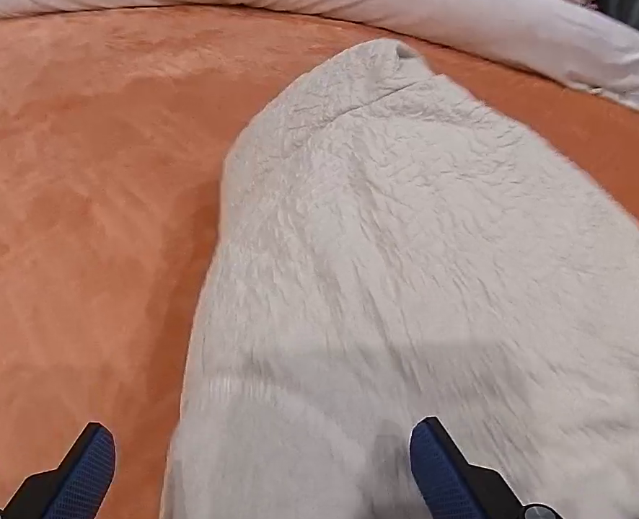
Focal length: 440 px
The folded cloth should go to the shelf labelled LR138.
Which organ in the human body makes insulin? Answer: The pancreas
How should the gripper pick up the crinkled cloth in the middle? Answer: Pinch a raised fold or a loose edge of the cloth and lift it gently.
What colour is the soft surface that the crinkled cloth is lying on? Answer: The surface is orange.
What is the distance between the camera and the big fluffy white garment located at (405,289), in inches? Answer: 5.9 in.
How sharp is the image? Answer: Slightly soft and grainy
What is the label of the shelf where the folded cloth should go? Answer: The folded cloth should go to the shelf labelled LR138.
